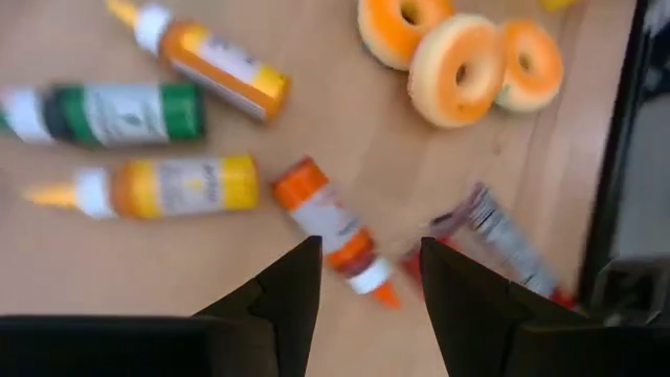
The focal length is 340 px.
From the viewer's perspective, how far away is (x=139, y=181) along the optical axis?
187 mm

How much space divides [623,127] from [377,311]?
33.2 centimetres

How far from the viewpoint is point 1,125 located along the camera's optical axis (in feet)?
0.585

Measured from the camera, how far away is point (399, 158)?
0.272 meters

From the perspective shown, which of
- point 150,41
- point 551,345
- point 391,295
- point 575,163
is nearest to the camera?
point 551,345

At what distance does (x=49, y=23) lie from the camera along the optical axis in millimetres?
210

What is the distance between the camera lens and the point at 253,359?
0.160ft

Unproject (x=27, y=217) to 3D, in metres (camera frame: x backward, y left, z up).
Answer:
(-0.193, 0.179, -0.014)

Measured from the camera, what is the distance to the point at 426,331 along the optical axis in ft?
0.849

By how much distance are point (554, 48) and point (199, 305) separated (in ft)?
1.176

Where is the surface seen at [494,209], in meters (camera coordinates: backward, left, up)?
(-0.279, -0.129, -0.015)

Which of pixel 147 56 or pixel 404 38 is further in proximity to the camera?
pixel 404 38

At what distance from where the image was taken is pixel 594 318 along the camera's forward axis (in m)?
0.289

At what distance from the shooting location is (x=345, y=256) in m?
0.216

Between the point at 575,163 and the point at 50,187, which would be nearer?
the point at 50,187

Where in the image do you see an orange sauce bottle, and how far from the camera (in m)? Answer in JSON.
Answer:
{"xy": [333, 230], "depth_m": 0.217}

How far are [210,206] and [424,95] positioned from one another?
166 mm

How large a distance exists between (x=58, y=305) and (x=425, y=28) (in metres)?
0.305
